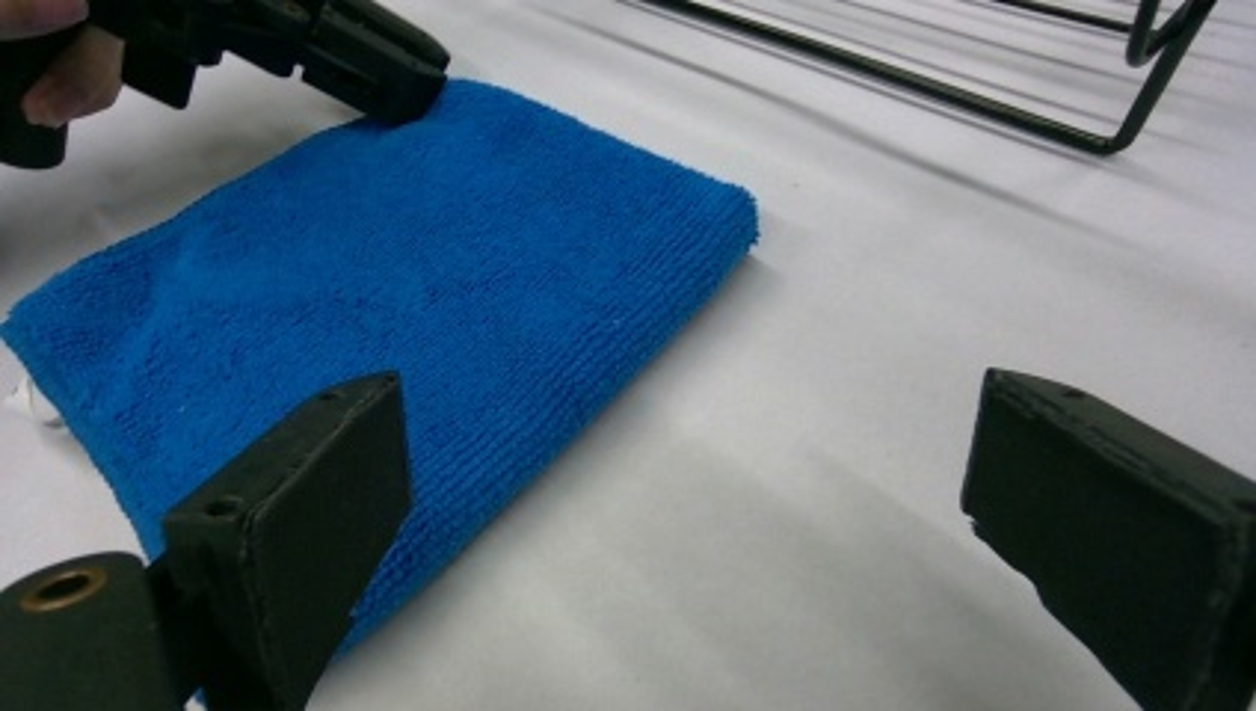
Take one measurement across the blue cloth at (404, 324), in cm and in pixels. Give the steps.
Physical size ~ 14.0 cm
Edge pixels: (127, 511), (654, 157)
Apparent size = sqrt((654 - 127)**2 + (511 - 157)**2) = 635 px
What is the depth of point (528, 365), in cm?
14.3
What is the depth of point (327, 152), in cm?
20.7
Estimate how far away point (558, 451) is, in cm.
14.1
